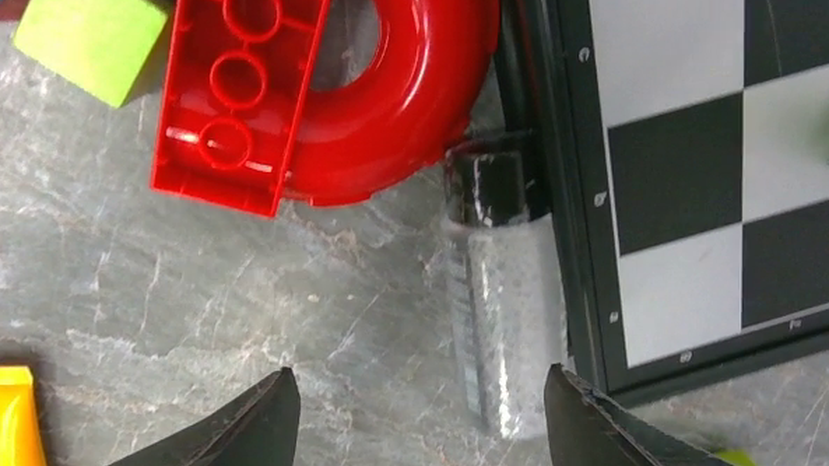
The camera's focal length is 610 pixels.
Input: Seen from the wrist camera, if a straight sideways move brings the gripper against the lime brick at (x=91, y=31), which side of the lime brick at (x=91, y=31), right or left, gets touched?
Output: right
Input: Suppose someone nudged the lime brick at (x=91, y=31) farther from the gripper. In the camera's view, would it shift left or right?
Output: left
